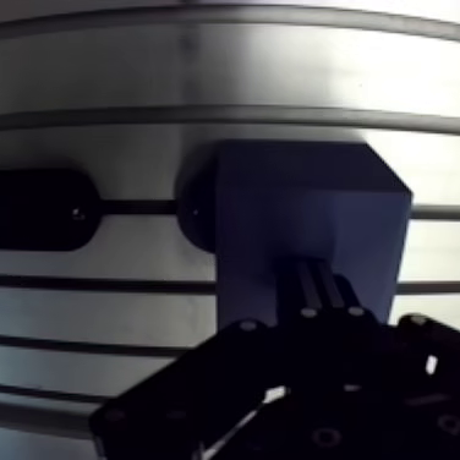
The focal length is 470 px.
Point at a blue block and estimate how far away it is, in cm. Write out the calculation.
Position in the image: (315, 200)
Edges: (215, 234), (405, 234)
Apparent size = 405 − 215 = 190 px
Physical size ≈ 7.4 cm
Depth = focal length × physical size / apparent size = 470 × 7.4 / 190 = 18.3 cm
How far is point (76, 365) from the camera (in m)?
0.301
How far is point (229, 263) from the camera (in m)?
0.180
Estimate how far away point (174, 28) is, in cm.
20.5
